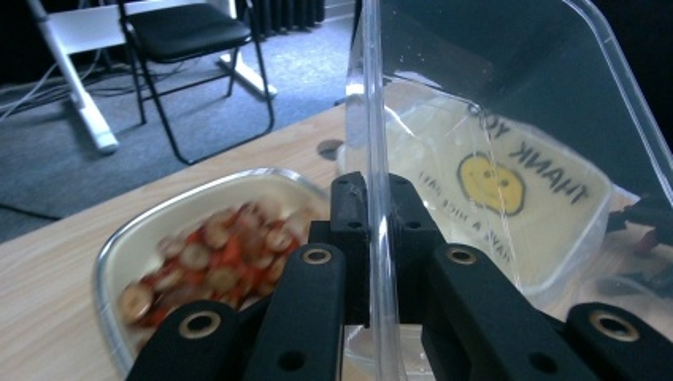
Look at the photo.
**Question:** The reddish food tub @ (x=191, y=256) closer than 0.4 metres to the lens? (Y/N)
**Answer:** Y.

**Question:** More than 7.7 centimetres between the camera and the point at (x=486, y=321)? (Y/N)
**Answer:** N.

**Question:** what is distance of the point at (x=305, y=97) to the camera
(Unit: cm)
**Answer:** 170.5 centimetres.

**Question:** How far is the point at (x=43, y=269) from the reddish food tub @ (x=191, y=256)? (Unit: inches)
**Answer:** 9.4 inches.

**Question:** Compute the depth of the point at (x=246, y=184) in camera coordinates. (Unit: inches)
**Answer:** 9.8 inches.

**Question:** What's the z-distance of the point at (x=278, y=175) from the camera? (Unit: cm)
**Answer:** 25.1 centimetres.

